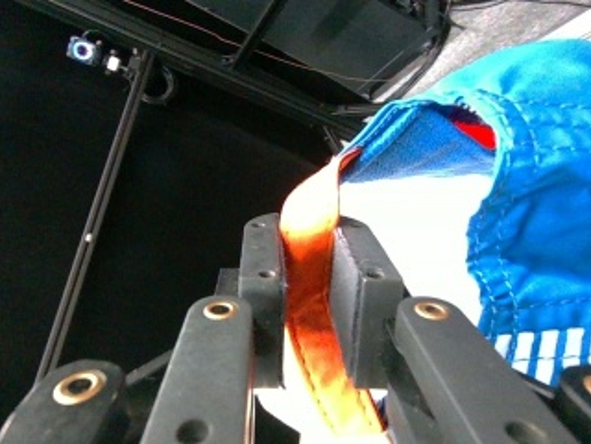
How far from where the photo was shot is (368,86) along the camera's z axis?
1.83m

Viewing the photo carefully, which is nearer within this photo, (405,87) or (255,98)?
(255,98)

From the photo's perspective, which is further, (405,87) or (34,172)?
(405,87)

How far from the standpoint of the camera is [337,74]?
1.73 metres

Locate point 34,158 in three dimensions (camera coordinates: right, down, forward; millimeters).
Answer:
(-786, -192, 1146)

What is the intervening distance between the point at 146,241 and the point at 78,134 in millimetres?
404

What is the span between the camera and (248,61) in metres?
1.51

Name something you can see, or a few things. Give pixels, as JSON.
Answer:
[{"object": "blue crown", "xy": [560, 222]}]

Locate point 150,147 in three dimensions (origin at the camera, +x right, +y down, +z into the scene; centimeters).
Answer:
(-50.6, -26.0, 136.1)

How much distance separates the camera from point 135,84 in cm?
133.9

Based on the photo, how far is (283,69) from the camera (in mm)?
1580

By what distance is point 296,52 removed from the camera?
1578 millimetres

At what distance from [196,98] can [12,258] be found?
0.83m

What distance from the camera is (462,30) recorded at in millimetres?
1528

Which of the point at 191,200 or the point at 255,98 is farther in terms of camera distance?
the point at 255,98

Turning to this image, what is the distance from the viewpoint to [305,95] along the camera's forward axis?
1.65 meters

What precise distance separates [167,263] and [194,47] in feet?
2.57

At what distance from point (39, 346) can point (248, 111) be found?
1106 millimetres
